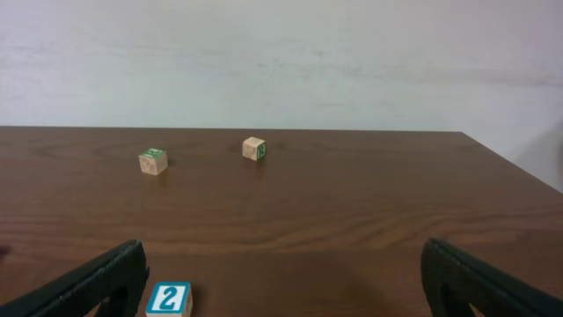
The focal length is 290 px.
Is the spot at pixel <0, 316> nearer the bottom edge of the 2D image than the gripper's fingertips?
Yes
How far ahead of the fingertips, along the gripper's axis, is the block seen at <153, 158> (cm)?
31.9
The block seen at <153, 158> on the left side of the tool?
Yes
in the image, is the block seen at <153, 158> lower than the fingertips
No
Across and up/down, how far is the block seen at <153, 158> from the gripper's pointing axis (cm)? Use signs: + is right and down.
[-19.3, 11.1]
